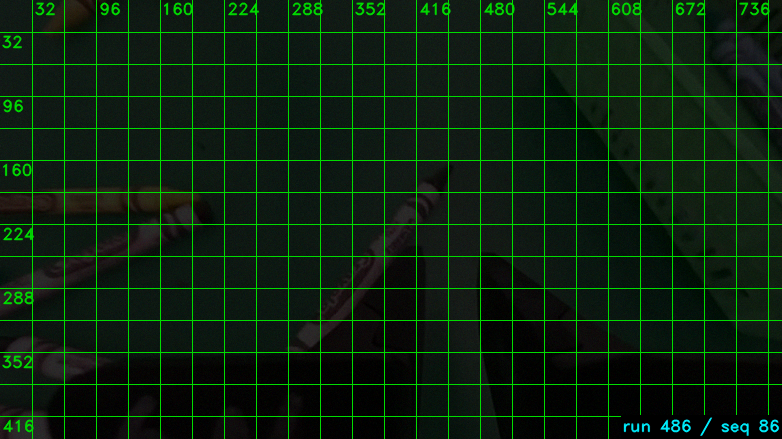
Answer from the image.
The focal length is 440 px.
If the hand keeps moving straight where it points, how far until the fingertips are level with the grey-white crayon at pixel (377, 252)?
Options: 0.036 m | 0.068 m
0.036 m
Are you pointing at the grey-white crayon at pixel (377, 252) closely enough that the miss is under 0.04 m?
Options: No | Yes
Yes
